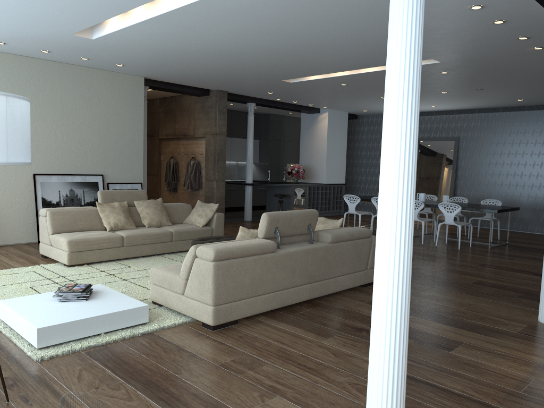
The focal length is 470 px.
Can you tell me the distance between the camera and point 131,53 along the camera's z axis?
7.03 meters

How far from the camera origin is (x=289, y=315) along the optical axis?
4417mm

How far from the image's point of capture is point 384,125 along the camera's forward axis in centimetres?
224

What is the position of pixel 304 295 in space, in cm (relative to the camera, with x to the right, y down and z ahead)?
(32, 91, 473)

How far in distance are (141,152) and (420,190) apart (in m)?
7.68

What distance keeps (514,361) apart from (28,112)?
3.69 meters

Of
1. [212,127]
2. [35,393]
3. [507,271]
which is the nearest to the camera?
[35,393]

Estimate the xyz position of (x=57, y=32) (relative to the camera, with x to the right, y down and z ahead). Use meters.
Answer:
(-2.74, -2.18, 6.00)

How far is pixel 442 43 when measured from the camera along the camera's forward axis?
19.4ft

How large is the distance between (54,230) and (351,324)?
14.0 ft

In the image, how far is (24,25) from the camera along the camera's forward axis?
5737 mm

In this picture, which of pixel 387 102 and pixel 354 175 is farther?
pixel 354 175

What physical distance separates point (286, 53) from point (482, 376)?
197 inches

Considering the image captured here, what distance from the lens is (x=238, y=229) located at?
10186 millimetres

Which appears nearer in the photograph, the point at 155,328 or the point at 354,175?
the point at 155,328

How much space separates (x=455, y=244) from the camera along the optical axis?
902 centimetres

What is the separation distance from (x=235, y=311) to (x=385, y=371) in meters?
2.01

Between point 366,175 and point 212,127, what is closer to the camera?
point 212,127

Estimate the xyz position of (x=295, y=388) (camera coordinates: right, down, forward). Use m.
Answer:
(0.15, 1.17, 2.98)

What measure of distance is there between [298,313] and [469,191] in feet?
30.0

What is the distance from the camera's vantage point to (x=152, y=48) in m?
6.69

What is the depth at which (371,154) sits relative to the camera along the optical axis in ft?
46.4

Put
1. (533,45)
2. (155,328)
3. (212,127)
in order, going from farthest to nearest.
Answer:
(212,127) → (533,45) → (155,328)
